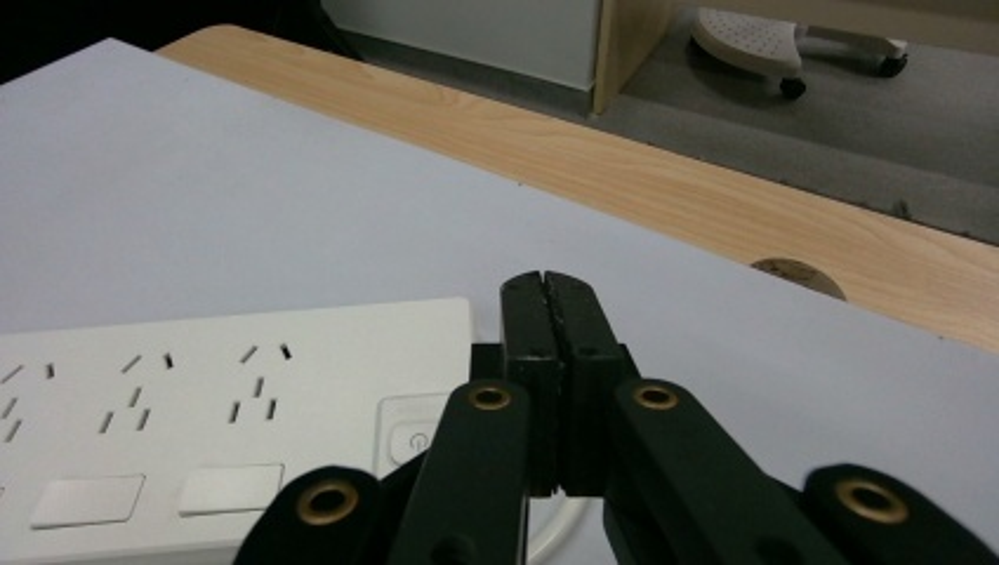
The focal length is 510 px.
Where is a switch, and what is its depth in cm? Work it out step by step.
Position in the image: (81, 500)
Endpoints: (39, 505), (135, 497)
Span in pixels = √((135 - 39)² + (505 - 497)²) = 96 px
Physical span ≈ 2.9 cm
Distance from the camera = focal length × physical span / span in pixels = 510 × 2.9 / 96 = 15.4 cm
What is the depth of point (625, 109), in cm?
145.0
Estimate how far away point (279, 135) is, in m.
0.33
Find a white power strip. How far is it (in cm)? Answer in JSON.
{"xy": [168, 417], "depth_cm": 17.3}
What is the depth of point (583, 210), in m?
0.27
